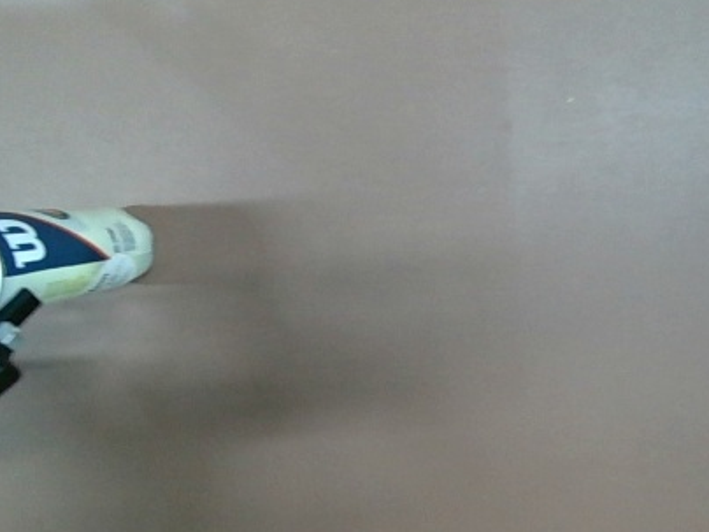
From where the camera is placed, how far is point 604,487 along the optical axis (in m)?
0.602

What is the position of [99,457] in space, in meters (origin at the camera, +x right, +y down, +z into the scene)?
(-0.257, 0.195, 0.710)

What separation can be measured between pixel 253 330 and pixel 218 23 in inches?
10.91

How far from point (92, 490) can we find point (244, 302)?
26.3 cm

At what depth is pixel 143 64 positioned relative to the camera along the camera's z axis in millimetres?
651

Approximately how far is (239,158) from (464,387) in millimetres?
293

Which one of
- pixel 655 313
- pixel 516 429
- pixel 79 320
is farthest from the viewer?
pixel 79 320

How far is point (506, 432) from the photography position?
61.7cm

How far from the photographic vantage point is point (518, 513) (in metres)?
0.623

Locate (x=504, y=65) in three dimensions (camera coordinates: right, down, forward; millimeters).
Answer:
(129, -171, 582)

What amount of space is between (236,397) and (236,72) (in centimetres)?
30.2

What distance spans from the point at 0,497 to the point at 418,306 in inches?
19.24

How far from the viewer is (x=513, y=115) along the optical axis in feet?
1.917

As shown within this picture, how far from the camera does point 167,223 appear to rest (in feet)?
2.177

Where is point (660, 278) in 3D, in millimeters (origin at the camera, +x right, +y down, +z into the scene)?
(269, 10, 571)

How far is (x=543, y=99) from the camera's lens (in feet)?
1.894

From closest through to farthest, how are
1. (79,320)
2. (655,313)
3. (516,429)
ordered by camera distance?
(655,313)
(516,429)
(79,320)

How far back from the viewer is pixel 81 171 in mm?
675

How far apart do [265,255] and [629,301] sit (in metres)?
0.334

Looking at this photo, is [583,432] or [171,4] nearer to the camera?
[583,432]

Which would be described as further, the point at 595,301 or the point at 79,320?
the point at 79,320

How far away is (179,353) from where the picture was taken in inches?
26.66
